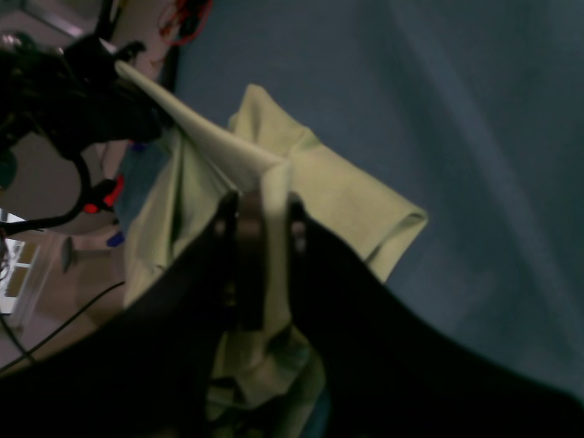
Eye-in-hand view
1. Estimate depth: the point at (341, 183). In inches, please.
Approximately 7.4in.
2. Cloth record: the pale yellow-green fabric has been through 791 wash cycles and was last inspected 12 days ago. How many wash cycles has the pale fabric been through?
The pale fabric has been through 791 wash cycles.
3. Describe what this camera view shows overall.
A crumpled pale yellow-green cloth lies on a dark blue-grey surface, with dark gripper fingers blurred in the foreground. Another dark mechanical part, which looks like a robot arm, reaches in from the left and seems to hold part of the cloth. Cables and a light-coloured floor can be seen at the left.
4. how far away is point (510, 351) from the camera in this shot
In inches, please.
Approximately 5.0in.
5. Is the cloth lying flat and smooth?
No, it is crumpled.
